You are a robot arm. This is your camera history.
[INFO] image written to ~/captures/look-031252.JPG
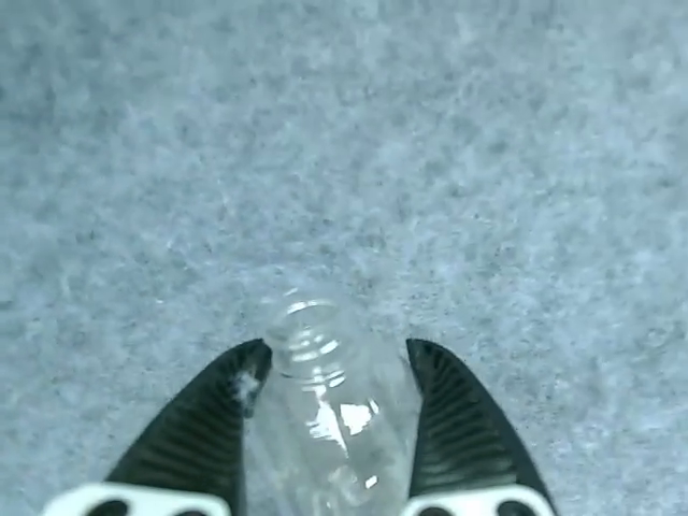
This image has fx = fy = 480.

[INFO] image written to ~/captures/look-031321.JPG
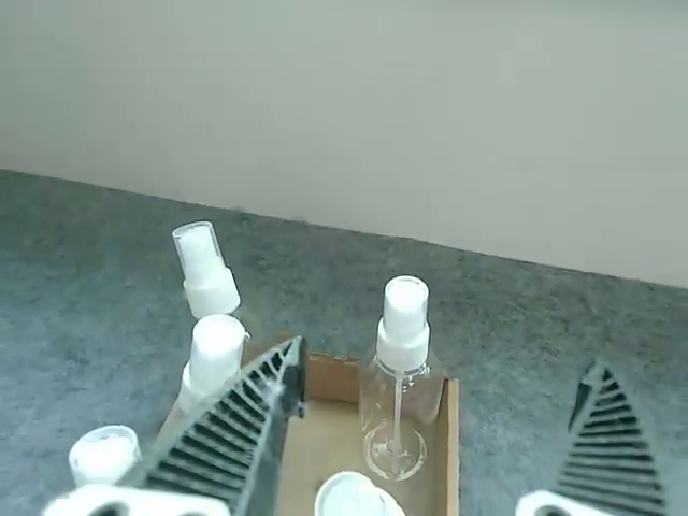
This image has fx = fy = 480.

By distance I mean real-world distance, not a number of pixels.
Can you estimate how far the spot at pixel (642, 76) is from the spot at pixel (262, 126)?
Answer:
277mm
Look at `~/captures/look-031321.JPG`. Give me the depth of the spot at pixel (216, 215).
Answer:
Estimated at 465mm.
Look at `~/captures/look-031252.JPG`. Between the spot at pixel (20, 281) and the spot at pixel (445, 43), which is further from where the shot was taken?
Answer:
The spot at pixel (20, 281) is the more distant one.
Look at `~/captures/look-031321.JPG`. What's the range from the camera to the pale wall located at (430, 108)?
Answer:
I'd say 355mm.
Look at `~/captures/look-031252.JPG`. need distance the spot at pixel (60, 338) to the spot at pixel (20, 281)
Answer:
I get 21mm.
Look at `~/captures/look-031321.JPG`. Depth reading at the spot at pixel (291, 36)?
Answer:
Its depth is about 353mm.
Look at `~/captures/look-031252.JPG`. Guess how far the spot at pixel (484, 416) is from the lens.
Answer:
That's 94mm.
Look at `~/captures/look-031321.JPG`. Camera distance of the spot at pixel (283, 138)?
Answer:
408mm from the camera.
